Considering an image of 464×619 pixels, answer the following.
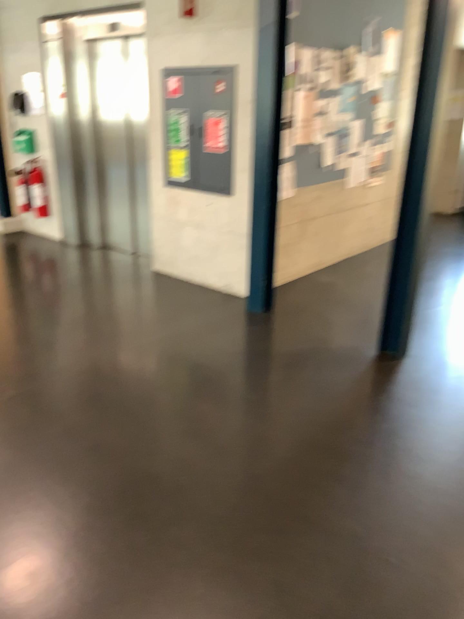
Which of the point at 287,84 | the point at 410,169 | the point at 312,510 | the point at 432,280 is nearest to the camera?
the point at 312,510

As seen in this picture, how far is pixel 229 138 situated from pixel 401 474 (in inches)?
111

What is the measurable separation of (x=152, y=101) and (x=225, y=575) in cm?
397

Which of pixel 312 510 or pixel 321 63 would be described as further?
pixel 321 63

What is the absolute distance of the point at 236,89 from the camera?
393 cm

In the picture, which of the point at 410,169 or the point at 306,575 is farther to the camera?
the point at 410,169

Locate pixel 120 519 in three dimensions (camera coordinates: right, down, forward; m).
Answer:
(-0.43, 0.85, 2.02)

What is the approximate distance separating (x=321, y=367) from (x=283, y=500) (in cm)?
121

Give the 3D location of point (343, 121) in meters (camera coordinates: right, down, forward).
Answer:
(1.07, -1.74, 4.95)

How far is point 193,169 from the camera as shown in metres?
4.44

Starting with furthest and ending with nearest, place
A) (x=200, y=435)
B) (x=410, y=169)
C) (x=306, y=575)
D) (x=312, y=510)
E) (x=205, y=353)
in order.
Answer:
(x=205, y=353), (x=410, y=169), (x=200, y=435), (x=312, y=510), (x=306, y=575)

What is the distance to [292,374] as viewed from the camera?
3.13 m

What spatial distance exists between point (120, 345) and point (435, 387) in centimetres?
199

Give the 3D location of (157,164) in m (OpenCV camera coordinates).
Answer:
(-0.68, -1.26, 4.74)

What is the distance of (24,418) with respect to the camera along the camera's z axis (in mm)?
2635

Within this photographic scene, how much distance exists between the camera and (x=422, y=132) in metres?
3.01

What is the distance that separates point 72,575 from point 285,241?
3.33 meters

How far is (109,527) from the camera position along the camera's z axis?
1.98m

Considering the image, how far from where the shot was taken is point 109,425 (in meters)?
2.60

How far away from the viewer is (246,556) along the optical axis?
1.87 meters

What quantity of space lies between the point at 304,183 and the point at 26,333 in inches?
104

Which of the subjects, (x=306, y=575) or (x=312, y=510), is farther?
(x=312, y=510)

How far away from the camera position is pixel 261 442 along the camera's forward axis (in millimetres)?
2506
